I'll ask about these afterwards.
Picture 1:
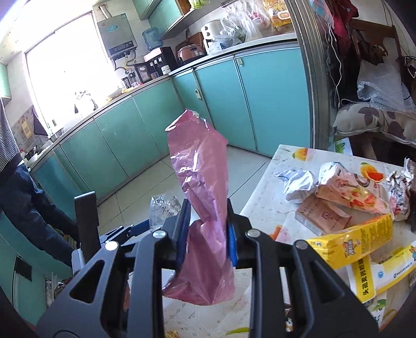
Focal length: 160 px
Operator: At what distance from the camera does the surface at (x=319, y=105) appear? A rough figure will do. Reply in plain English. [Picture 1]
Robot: The depth of the surface at (x=319, y=105) is 37 cm.
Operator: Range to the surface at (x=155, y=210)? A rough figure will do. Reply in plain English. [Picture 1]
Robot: In camera coordinates, the surface at (x=155, y=210) has a depth of 24 cm.
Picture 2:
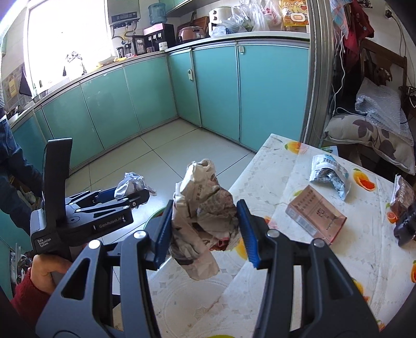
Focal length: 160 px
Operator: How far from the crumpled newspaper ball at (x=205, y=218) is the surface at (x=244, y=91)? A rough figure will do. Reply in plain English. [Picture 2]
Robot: distance from the surface at (x=244, y=91) to the crumpled newspaper ball at (x=205, y=218) is roughly 88 cm
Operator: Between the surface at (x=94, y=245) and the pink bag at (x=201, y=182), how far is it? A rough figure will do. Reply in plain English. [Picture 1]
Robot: A string stretched from the pink bag at (x=201, y=182) to the surface at (x=94, y=245) would measure 14 cm.
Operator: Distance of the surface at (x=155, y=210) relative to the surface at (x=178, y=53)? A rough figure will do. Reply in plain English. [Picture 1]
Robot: In the real scene, the surface at (x=178, y=53) and the surface at (x=155, y=210) are separated by 162 cm, point to point.
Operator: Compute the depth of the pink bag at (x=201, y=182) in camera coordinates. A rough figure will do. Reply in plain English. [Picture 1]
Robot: The image puts the pink bag at (x=201, y=182) at a depth of 10 cm.
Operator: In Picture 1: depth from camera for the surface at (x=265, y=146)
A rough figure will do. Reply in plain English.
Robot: The camera's distance to the surface at (x=265, y=146) comes out to 100 cm.
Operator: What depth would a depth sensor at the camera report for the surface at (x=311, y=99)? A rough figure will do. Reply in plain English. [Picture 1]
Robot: From where the picture was taken, the surface at (x=311, y=99) is about 38 cm away.
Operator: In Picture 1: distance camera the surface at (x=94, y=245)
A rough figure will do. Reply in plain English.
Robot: The surface at (x=94, y=245) has a depth from the camera of 12 cm.
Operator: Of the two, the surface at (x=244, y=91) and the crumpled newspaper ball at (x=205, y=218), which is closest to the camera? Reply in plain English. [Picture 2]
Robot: Out of the surface at (x=244, y=91) and the crumpled newspaper ball at (x=205, y=218), closest to the camera is the crumpled newspaper ball at (x=205, y=218).
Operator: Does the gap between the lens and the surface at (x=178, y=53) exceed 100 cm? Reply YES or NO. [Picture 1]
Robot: YES
